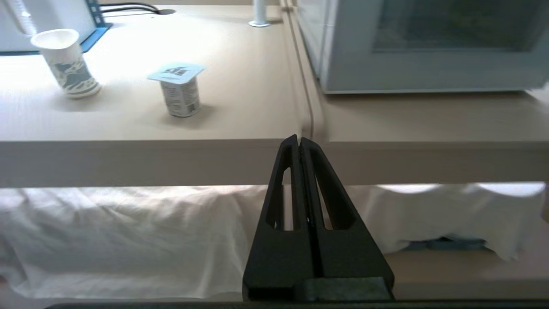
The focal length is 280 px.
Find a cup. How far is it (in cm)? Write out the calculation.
Position in the image: (66, 62)
Opposite edges: (51, 30), (78, 97)
Apparent size = √((78 − 51)² + (97 − 30)²) = 72 px
Actual size ≈ 10.6 cm
Depth = focal length × actual size / apparent size = 280 × 10.6 / 72 = 41.2 cm
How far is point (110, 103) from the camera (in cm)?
44.3
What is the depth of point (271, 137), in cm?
38.2
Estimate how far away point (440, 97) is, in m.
0.473
